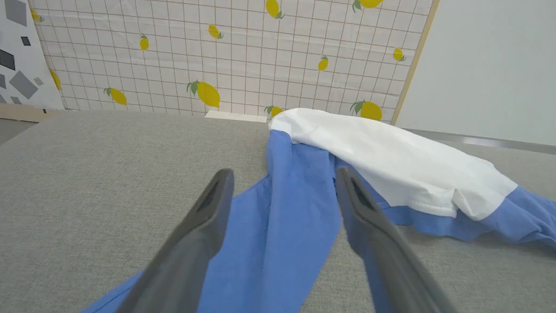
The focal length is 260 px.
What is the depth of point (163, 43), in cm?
84.2
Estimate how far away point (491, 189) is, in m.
0.258
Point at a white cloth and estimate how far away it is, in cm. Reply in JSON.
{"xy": [427, 177], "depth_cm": 26.4}
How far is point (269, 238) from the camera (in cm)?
22.0
